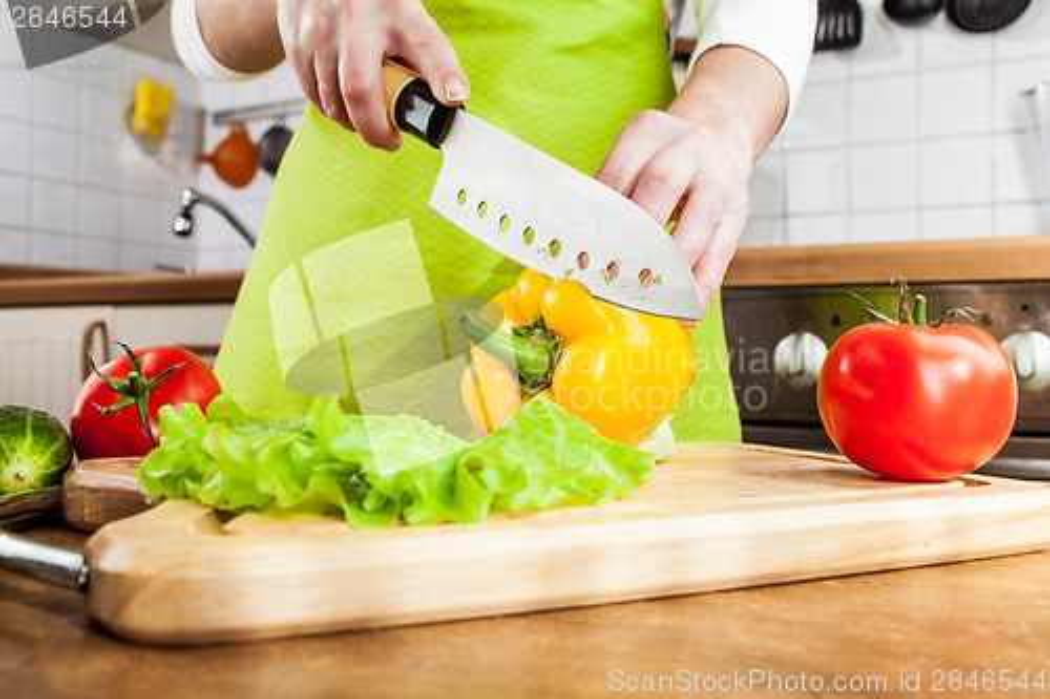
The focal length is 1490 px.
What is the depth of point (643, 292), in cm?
57.3
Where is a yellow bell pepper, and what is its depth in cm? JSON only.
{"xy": [576, 359], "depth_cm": 65.7}
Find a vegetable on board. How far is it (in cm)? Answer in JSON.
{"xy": [387, 462], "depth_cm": 50.2}
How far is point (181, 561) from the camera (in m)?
0.455
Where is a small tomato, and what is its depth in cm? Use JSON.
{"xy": [918, 397], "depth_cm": 61.4}
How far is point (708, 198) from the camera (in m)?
0.640
